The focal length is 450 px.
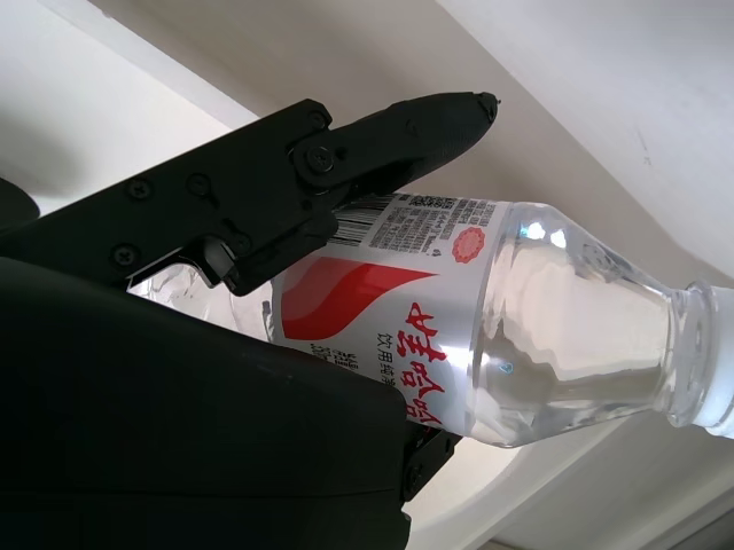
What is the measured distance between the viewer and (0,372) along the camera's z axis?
0.045 meters

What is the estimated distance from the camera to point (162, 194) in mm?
72

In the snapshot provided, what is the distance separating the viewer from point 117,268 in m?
0.068

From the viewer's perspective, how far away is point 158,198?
7.2 cm

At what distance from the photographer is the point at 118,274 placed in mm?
68
